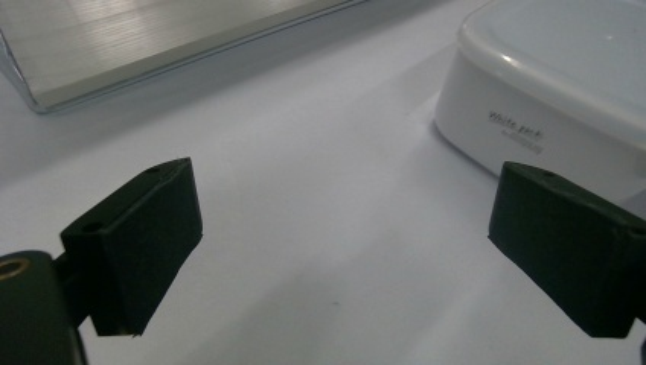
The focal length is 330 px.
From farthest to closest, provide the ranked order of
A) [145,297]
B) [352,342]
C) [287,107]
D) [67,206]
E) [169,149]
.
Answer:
[287,107]
[169,149]
[67,206]
[352,342]
[145,297]

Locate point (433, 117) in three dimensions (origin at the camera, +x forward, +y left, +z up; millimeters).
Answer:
(214, -71, 42)

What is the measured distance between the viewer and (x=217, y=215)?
162mm

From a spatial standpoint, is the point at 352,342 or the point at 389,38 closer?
the point at 352,342

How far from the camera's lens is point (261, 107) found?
21.2cm

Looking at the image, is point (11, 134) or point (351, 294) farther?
point (11, 134)

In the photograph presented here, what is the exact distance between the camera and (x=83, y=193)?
16.6 cm

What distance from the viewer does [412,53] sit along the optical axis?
0.26 metres

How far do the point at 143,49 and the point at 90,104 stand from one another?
0.05 m

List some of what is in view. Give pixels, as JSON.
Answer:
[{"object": "container", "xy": [555, 84]}]

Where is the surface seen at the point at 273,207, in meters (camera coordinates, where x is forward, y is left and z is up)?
(0.166, 0.025, -0.012)

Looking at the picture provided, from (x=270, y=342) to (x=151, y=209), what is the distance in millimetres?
80

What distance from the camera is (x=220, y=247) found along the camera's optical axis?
152 mm

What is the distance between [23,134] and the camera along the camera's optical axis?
187 mm

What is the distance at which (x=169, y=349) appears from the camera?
0.411ft

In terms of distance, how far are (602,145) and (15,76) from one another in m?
0.31

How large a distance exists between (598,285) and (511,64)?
113 mm

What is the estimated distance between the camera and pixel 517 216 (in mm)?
85
